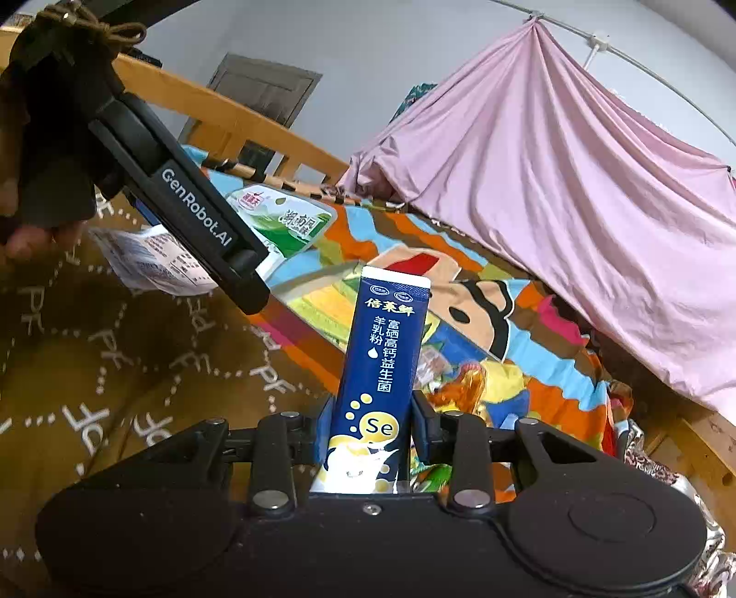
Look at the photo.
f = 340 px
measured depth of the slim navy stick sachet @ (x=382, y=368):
13.2 cm
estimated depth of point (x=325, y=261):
51.6 cm
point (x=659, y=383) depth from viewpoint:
64.1 cm
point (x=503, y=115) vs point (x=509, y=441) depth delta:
80.4 cm
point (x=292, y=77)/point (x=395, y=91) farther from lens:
point (x=292, y=77)
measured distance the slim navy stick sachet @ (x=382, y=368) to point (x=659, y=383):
90.3 cm
